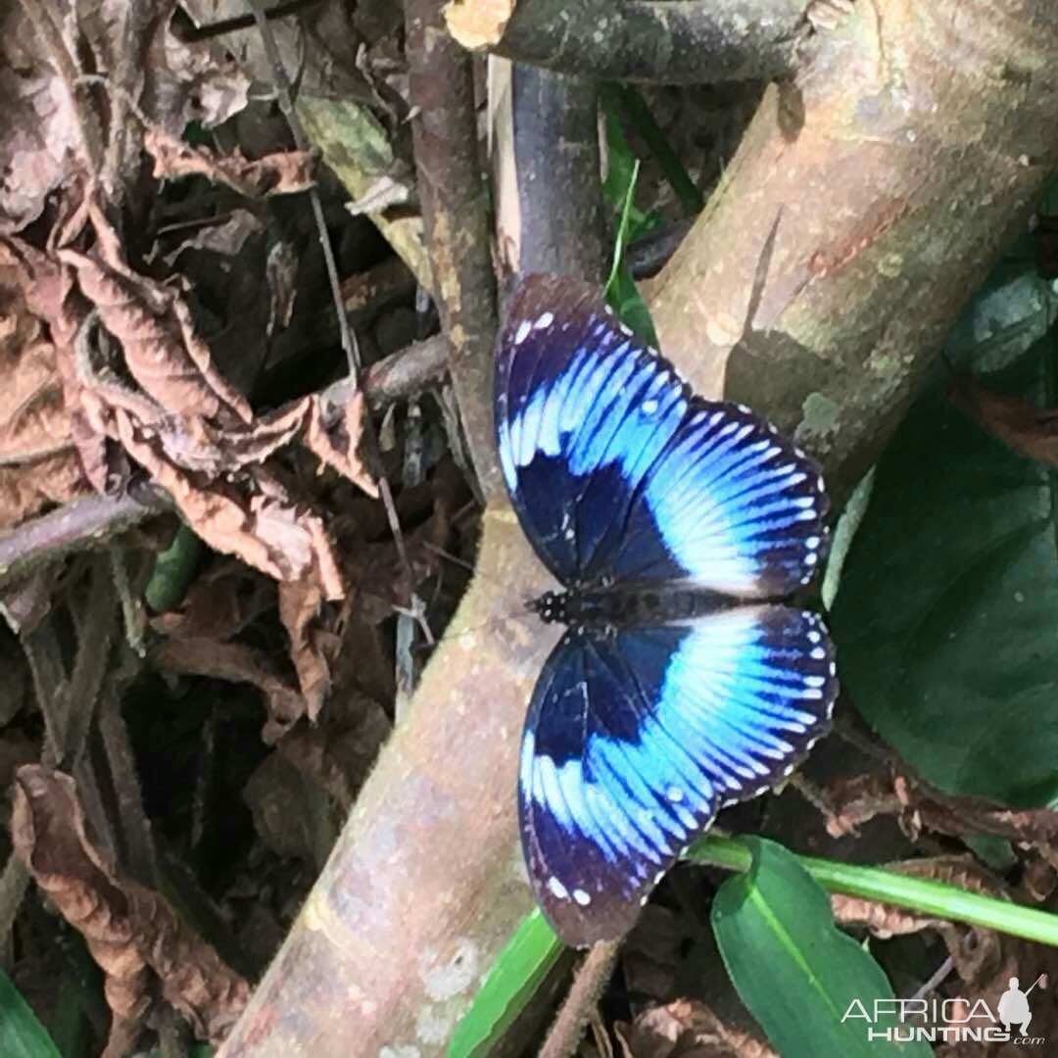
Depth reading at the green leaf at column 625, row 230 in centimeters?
26.1 cm
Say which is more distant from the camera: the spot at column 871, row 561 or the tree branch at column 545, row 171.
The spot at column 871, row 561
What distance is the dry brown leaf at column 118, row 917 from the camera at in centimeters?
30.8 cm
